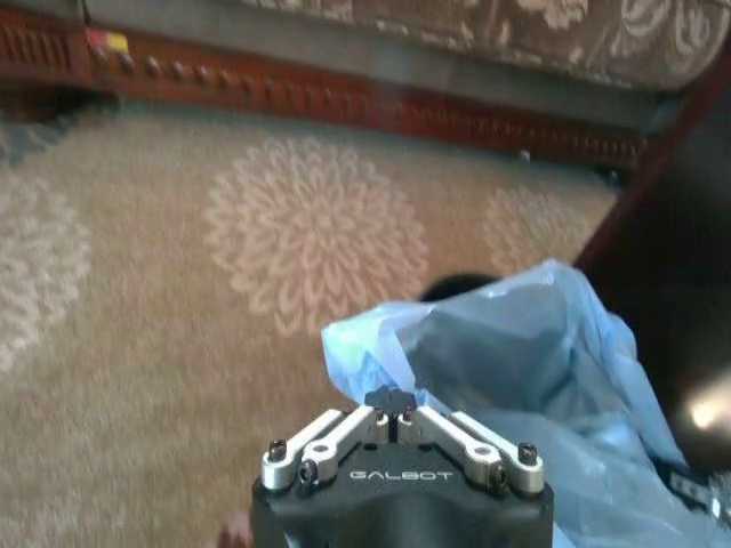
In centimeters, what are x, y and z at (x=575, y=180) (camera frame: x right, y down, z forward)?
(64.8, -23.0, 117.3)

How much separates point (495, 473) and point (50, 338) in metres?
0.590

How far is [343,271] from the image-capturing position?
0.699 metres

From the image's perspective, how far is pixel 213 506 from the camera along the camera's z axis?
0.440m

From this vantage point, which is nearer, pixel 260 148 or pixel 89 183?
pixel 89 183

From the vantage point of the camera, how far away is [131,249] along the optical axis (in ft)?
1.952

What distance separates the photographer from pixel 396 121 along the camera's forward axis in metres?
0.837

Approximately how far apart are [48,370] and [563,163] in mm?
1324

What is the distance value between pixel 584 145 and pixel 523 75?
0.302m

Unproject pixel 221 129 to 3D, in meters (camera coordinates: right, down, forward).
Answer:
(-0.329, -0.246, 0.819)

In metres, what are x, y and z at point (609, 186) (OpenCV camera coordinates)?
(0.793, -0.227, 1.228)

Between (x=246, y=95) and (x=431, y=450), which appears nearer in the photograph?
(x=431, y=450)

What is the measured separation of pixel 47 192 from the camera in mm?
606

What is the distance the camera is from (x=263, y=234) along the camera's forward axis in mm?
692

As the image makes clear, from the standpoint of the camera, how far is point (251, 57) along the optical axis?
69.4cm

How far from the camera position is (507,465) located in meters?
0.122

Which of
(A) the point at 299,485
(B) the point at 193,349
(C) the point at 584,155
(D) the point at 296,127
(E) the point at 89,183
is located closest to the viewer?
(A) the point at 299,485

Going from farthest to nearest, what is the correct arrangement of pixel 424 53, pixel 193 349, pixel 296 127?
pixel 296 127 → pixel 424 53 → pixel 193 349

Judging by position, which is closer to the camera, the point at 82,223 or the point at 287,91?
the point at 82,223

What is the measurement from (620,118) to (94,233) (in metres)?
1.252

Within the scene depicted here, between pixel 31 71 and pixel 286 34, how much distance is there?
41.1 centimetres

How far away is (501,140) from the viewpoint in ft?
3.132

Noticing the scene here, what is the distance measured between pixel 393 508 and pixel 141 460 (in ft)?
1.475
